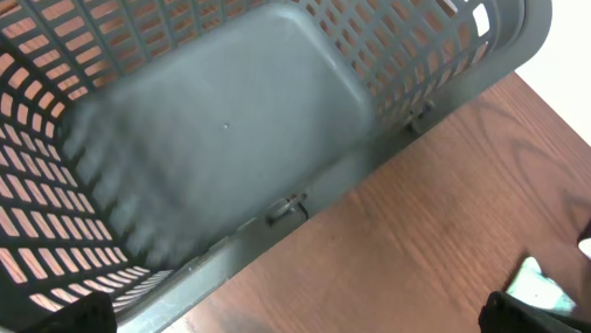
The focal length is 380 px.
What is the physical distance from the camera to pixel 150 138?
1.579 ft

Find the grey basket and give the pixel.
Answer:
[421,81]

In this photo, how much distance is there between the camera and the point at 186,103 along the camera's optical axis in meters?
0.501

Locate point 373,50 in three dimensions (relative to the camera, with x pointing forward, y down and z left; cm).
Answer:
(49.0, -14.7, -9.9)

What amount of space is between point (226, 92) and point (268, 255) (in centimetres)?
22.2

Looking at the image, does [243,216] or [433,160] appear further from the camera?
[433,160]

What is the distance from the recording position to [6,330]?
0.183m

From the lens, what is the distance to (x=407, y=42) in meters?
0.447

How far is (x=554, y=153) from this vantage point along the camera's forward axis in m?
0.583

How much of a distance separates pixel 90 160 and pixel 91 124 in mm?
47

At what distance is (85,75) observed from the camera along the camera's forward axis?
0.439m

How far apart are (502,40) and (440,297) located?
0.339 meters

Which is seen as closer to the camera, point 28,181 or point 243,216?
point 28,181

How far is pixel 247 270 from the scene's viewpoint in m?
0.471

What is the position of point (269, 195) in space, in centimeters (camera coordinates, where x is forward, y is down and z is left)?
(48.6, 3.8, 3.4)

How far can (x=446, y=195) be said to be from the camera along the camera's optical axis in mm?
538

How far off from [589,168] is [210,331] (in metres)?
0.608

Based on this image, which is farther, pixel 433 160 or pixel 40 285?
pixel 433 160
